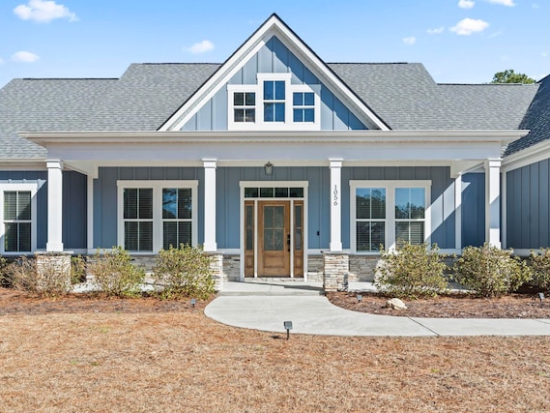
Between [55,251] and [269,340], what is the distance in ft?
21.7

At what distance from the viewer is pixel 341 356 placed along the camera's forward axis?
5.54 metres

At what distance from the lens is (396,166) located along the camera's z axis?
42.1 feet

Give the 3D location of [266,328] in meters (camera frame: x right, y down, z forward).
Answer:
(-0.14, 1.89, 7.11)

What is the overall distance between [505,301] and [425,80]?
8.62 metres

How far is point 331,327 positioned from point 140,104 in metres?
10.1

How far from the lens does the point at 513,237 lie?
13174 millimetres

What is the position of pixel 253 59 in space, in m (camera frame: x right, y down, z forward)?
(-0.56, -3.86, 12.01)

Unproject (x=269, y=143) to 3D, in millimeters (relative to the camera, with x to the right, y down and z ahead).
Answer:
(-139, -1505, 10953)

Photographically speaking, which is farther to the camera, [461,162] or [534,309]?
[461,162]

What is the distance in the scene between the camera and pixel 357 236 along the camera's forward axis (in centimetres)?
1286

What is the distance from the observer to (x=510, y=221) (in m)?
13.3

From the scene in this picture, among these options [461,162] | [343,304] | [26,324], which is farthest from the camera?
[461,162]

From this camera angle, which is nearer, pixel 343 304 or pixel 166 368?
pixel 166 368

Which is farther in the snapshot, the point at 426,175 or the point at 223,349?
the point at 426,175

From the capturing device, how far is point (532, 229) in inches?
483

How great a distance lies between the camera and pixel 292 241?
12.8 metres

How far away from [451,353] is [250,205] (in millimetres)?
8001

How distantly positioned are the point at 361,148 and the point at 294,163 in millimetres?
2163

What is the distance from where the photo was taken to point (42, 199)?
42.8ft

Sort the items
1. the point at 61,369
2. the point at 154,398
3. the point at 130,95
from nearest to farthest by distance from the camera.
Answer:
the point at 154,398 < the point at 61,369 < the point at 130,95

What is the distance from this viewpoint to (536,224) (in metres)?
12.1

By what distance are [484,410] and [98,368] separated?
12.9ft
